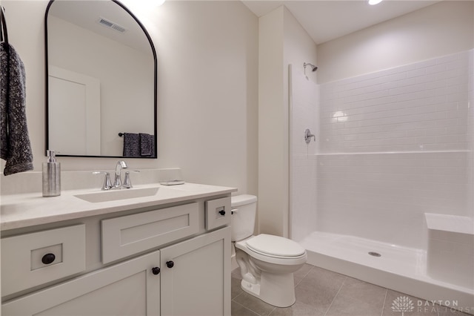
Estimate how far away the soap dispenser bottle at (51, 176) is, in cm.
91.2
